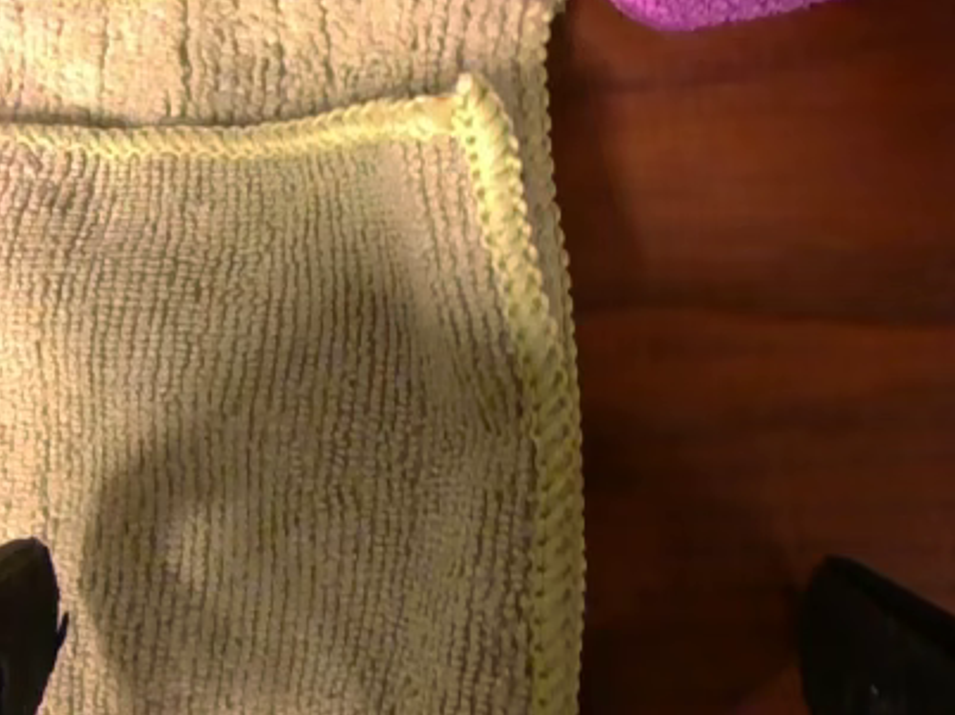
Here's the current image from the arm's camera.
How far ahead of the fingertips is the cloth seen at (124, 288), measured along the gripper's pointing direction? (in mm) Approximately 36 mm
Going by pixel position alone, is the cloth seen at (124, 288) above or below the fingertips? Above
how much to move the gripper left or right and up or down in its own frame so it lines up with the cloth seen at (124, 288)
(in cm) Left by 4.6 cm and up by 2.9 cm
